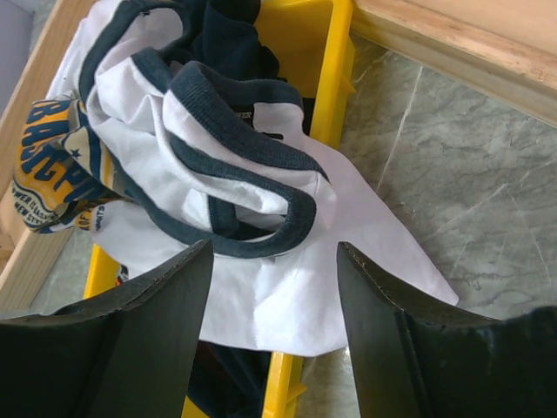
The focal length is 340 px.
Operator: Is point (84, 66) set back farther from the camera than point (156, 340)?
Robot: Yes
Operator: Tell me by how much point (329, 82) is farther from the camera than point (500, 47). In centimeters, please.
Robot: Approximately 4.3 cm
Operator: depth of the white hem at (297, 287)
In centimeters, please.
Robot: Approximately 21.4 cm
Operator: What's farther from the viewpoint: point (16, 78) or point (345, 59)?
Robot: Point (16, 78)
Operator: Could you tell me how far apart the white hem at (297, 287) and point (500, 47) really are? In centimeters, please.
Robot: Approximately 18.9 cm
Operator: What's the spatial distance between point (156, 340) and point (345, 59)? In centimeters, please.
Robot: Approximately 24.4 cm
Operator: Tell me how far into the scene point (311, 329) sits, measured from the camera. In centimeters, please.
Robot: Approximately 21.4 cm
